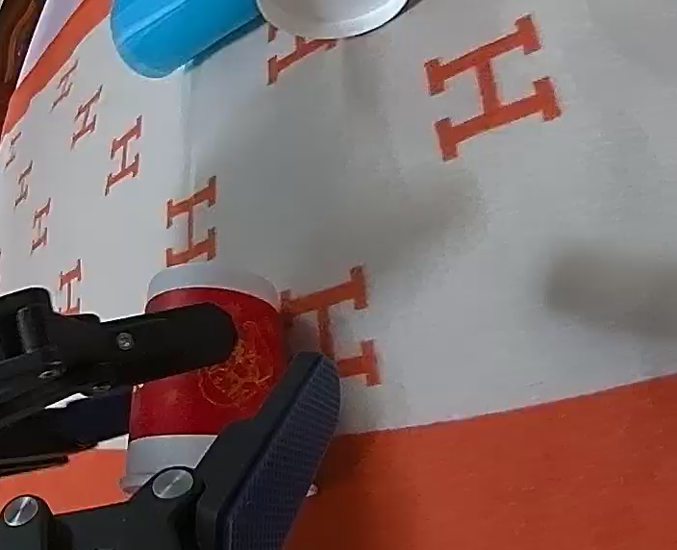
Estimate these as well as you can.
The estimated distance from the surface at (437,1) to the surface at (344,362) is 0.146 m.
The range from the camera to the surface at (441,360) is 0.189 m.
The Euclidean distance from the surface at (103,216) to the surface at (308,304) measures 0.227 m.
In camera coordinates, the surface at (344,362) has a depth of 0.218 m.
A string stretched from the surface at (441,360) to the surface at (283,249) would measure 0.092 m.
The surface at (308,304) lies at roughly 0.235 m from the camera.
The distance from the camera to the surface at (283,249) is 0.251 m.
